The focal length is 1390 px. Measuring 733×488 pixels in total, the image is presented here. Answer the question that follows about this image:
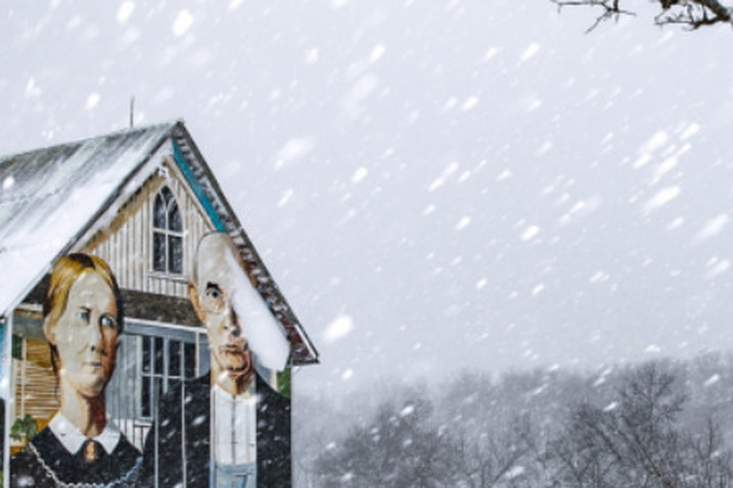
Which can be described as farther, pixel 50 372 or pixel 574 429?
pixel 574 429

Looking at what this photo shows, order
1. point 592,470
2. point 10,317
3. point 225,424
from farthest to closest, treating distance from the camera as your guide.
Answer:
point 592,470 > point 225,424 > point 10,317

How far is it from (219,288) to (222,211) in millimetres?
1318

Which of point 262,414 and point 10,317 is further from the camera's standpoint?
point 262,414

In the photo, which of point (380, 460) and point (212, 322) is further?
point (380, 460)

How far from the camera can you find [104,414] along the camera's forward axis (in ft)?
67.2

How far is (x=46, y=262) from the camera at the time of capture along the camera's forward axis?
1956 centimetres

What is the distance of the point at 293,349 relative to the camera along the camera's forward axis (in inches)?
1001

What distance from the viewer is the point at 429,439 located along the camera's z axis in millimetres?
69591

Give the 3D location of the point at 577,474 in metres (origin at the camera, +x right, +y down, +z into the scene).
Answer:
(8.43, 9.16, 57.87)

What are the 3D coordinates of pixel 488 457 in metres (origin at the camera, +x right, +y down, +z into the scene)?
(6.63, 11.60, 78.45)

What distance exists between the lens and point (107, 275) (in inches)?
823

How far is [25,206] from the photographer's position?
22.3 metres

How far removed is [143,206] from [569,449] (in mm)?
47766

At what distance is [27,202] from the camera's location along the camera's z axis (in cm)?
2241

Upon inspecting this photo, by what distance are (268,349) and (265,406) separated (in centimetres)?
98

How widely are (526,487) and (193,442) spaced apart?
180 feet

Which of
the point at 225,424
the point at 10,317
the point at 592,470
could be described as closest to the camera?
the point at 10,317

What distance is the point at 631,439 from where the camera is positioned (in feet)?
171

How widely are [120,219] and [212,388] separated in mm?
3222

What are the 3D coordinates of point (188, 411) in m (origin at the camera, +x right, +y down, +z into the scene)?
(-2.80, 2.60, 21.97)

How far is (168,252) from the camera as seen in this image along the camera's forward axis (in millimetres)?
22302

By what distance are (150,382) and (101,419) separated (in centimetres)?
128
